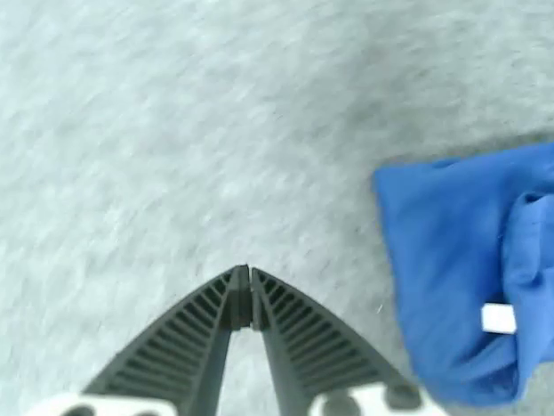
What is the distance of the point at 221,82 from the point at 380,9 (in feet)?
0.328

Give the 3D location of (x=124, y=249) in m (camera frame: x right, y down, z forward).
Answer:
(-0.099, 0.027, 0.262)

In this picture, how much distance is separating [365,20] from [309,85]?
1.87 inches

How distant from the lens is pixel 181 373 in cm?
8.7

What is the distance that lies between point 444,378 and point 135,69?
0.265 m

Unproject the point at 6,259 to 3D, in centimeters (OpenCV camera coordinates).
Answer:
(-17.7, 3.4, 26.3)

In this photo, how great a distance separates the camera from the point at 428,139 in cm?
24.6

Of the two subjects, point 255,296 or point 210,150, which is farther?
point 210,150

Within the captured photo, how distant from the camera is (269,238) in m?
0.259

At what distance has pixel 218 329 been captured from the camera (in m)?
0.104

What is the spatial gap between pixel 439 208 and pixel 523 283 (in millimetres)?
62

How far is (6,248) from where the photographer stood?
262 millimetres

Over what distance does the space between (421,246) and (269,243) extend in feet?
0.307

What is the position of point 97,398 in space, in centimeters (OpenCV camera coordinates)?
(-3.3, 3.5, 7.5)

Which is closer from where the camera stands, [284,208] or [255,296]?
[255,296]

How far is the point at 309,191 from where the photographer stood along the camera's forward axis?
9.98 inches

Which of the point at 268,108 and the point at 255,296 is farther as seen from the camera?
the point at 268,108

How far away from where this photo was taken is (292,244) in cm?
26.0

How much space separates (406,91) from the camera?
0.240 metres

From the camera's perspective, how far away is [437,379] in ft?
0.822

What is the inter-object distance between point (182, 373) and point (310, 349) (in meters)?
0.029
